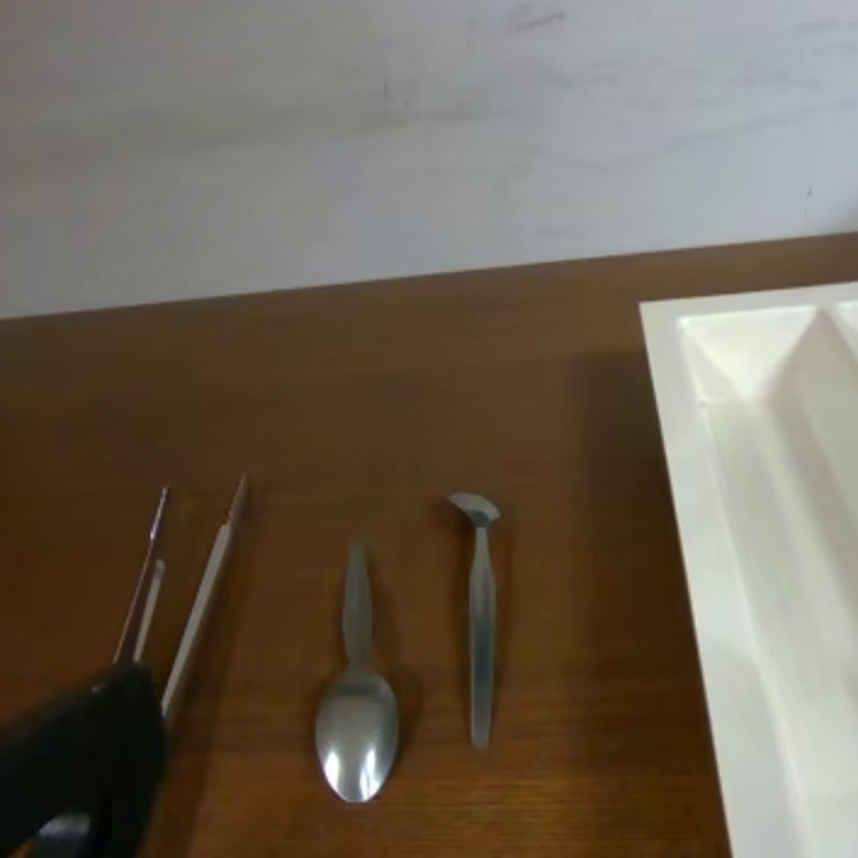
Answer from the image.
the move, not forward, that aims the claw at the spoon at 353,732, in centimeters? Leave out the unit. Use signs: + is left and down.
[6.2, 13.4]

Do you know how far the fingertips are from the shiny spoon-like utensil at 472,504, in centimeters? Leave out the unit.
28.0

If we only count the gripper's forward direction, how far is the spoon at 353,732 from the fingertips, in centimeters? Leave out the unit.
11.7

